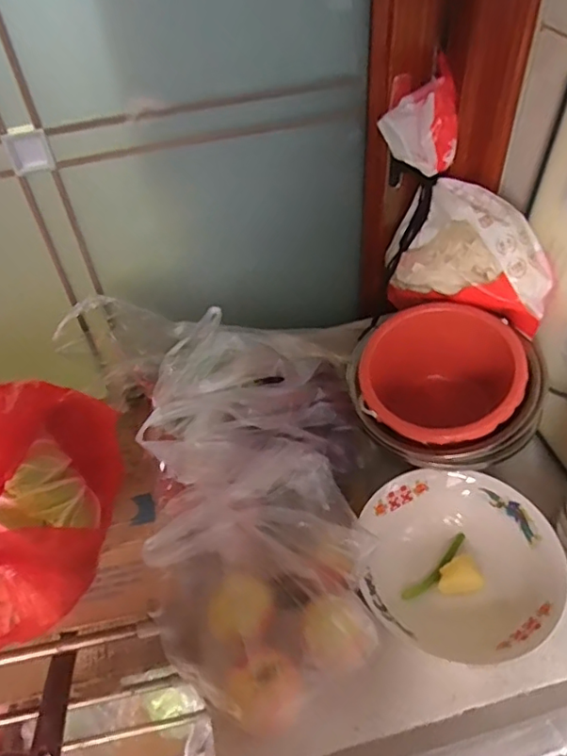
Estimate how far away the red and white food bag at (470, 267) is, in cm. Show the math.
Edges: (401, 254), (547, 301)
Real span ≈ 19.8 cm
Span in the image = √((547 - 401)² + (301 - 254)²) = 153 px
Focal length ≈ 570 px
Depth = focal length × real span / span in the image = 570 × 19.8 / 153 = 73.8 cm
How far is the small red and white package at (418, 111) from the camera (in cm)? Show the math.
Edges: (439, 51), (439, 174)
Real span ≈ 15.6 cm
Span in the image = 174 - 51 = 123 px
Depth = focal length × real span / span in the image = 570 × 15.6 / 123 = 72.3 cm
